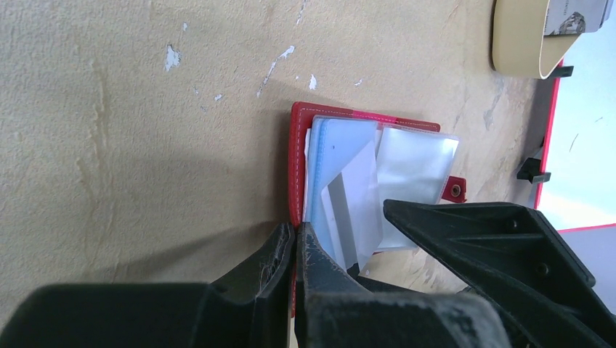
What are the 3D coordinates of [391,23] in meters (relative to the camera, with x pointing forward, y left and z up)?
(0.191, -0.048, 0.094)

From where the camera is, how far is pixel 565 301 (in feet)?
0.456

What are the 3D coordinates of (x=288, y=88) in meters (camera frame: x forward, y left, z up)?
(0.152, 0.012, 0.043)

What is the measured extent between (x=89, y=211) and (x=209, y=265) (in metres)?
0.059

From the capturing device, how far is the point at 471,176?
361 millimetres

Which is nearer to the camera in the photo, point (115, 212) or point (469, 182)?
point (115, 212)

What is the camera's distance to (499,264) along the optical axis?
154 millimetres

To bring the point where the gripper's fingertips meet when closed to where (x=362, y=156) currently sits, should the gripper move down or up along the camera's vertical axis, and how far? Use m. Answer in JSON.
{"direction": "up", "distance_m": 0.036}

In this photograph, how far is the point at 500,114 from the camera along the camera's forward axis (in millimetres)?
372

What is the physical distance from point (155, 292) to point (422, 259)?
1.096 ft

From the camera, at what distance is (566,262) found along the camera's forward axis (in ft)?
0.470

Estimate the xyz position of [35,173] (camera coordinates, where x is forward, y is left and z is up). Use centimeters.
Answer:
(9.6, 8.6, 0.1)

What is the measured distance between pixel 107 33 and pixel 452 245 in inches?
6.63

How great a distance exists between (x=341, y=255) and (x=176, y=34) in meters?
0.135

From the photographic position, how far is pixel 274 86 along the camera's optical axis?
0.146 metres

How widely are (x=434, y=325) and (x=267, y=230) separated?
0.143 meters

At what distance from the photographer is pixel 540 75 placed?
0.929 ft

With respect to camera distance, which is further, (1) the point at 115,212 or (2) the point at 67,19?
(1) the point at 115,212

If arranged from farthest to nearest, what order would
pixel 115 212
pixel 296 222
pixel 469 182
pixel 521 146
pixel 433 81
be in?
pixel 521 146 > pixel 469 182 > pixel 433 81 > pixel 296 222 > pixel 115 212

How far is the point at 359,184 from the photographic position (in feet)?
0.569

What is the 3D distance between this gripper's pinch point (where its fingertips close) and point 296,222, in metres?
0.003

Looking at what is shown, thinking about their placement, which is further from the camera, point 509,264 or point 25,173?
point 509,264

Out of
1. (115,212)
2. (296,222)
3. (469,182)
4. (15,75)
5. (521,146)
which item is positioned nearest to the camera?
(15,75)

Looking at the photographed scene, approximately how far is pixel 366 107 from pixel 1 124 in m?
0.166

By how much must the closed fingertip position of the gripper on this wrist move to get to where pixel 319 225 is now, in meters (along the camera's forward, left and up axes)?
(0.011, -0.011, 0.000)

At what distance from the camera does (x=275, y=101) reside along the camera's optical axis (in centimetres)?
15.0

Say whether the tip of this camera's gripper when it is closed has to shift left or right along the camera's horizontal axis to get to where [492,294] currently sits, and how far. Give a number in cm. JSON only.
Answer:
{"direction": "right", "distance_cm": 8.9}
